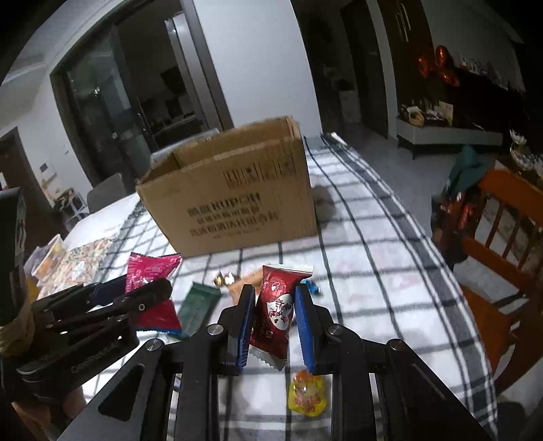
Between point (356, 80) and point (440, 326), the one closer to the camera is point (440, 326).
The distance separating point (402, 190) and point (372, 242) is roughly 154.9 cm.
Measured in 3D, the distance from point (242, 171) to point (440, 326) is 28.5 cm.
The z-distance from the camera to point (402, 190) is 146.7 cm.
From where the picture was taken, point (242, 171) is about 22.9 cm away.
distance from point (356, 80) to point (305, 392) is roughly 371.5 cm
